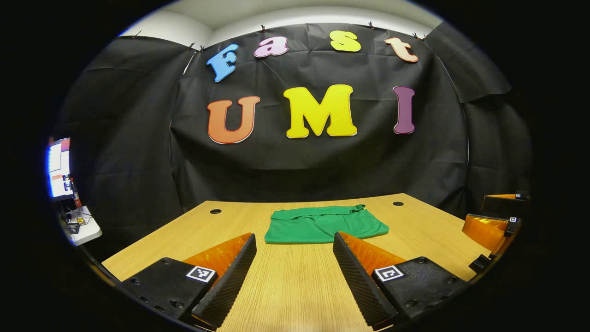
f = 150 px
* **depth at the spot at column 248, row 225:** 48.4 centimeters
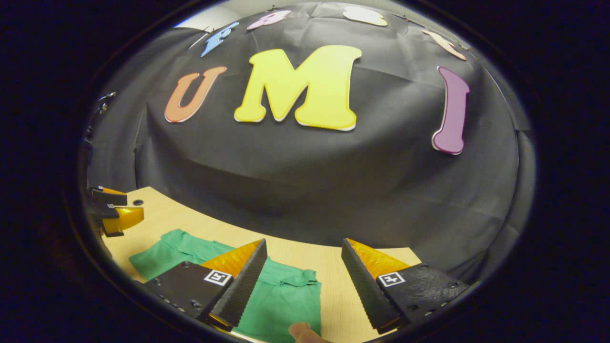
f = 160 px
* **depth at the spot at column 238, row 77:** 36.7 centimeters
